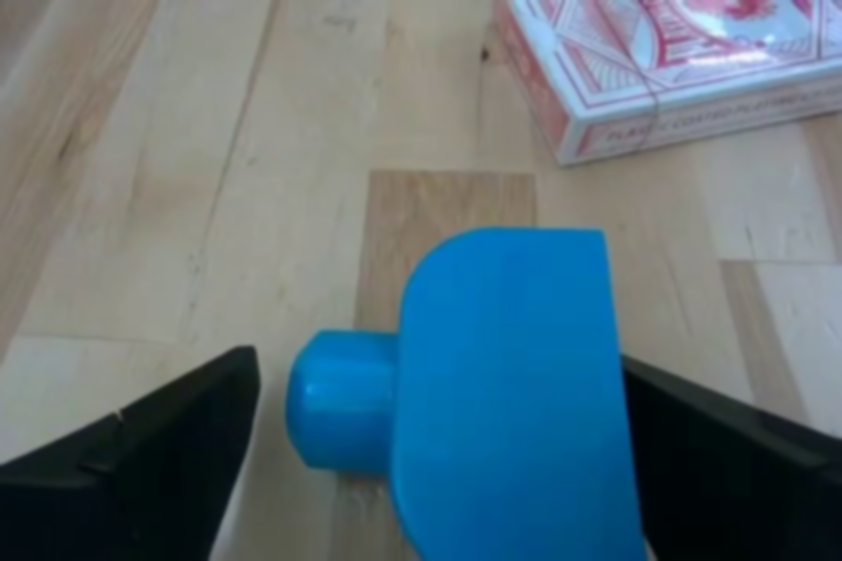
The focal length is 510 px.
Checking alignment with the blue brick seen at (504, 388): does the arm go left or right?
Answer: Right
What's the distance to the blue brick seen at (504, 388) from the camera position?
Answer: 3.2 inches
